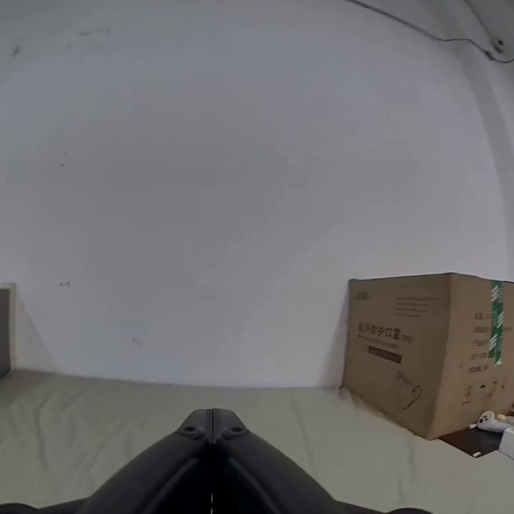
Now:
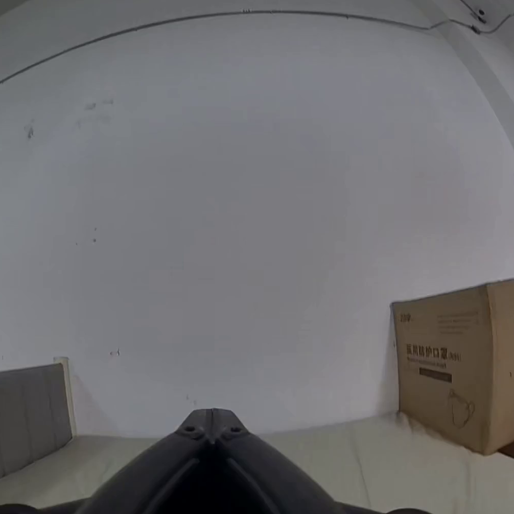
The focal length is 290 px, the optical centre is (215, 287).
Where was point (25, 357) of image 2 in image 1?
out of view
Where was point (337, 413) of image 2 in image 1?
[281, 377]
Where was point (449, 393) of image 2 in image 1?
[397, 374]
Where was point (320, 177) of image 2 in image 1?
[303, 144]
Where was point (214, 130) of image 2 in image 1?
[207, 77]
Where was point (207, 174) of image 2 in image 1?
[190, 118]
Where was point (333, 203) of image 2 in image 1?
[310, 172]
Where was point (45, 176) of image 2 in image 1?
[23, 95]
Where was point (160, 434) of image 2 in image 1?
[100, 375]
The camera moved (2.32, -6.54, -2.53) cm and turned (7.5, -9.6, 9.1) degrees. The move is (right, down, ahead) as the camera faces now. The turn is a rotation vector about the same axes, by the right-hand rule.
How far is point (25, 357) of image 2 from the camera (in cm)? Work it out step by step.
Match in image 1: out of view, so can't triangulate
Depth: about 127.0 cm
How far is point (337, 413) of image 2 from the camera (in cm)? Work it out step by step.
Match in image 1: (281, 377)
Lens distortion: too large to triangulate
Depth: about 110.0 cm
